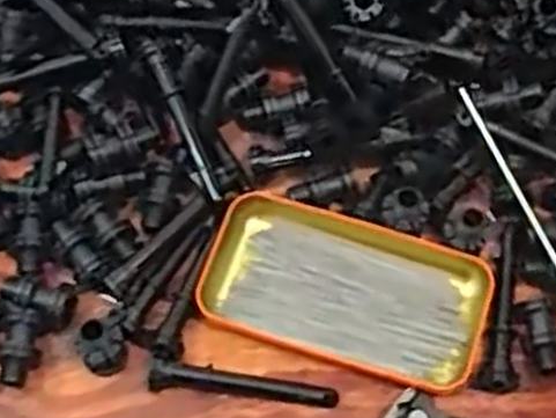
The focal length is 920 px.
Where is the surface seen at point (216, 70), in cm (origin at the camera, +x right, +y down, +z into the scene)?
(-3.4, -7.6, 52.3)

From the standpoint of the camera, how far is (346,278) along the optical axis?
0.50 meters

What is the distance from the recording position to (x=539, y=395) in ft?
1.54

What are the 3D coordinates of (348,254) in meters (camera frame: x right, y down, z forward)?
(0.039, 0.025, 0.505)

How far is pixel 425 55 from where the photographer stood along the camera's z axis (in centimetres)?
52.0

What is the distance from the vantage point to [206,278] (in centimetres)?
49.6

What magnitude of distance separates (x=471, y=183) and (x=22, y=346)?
0.26m

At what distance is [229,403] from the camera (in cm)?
47.2

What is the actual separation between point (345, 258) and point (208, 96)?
0.12 meters

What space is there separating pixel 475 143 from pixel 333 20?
10.7 cm

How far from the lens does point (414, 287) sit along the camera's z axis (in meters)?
0.49

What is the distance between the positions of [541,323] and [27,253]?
27.3 cm

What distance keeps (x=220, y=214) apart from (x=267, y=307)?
57mm

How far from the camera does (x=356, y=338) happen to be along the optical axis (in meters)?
0.48

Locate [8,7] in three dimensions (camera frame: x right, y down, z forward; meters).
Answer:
(-0.151, -0.112, 0.537)

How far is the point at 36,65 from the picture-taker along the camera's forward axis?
524 mm

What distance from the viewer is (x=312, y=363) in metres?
0.48

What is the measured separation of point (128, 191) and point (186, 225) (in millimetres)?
40
